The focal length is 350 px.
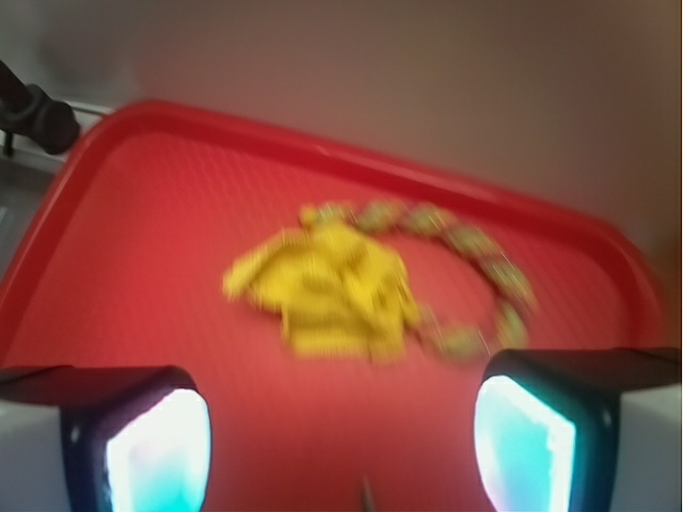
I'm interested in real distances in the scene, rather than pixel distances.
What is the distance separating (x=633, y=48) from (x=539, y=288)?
0.433 ft

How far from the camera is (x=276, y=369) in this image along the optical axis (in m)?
0.202

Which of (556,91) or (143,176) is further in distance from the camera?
(143,176)

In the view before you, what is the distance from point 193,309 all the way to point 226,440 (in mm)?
78

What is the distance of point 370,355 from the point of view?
20.2cm

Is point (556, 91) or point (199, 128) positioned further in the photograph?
point (199, 128)

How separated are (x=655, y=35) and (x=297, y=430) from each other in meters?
0.257

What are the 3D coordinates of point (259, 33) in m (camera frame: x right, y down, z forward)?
(-0.036, -0.127, 0.190)

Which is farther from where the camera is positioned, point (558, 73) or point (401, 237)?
point (401, 237)

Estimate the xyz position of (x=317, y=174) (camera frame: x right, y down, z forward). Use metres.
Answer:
(-0.005, -0.059, 0.238)

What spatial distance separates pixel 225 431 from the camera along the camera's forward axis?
19.4 centimetres

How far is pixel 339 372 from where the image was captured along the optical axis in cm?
20.0

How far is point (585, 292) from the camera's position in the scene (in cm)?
20.5

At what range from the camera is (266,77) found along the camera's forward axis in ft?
0.696

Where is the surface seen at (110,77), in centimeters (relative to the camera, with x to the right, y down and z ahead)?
(-15.6, -13.4, 24.3)

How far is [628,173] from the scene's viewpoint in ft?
0.609

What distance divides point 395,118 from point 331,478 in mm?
207

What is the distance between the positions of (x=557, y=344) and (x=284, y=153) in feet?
0.677

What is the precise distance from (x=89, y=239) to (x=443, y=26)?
0.247 m

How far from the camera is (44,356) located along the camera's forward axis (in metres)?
0.210

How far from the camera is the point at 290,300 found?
20.0 cm
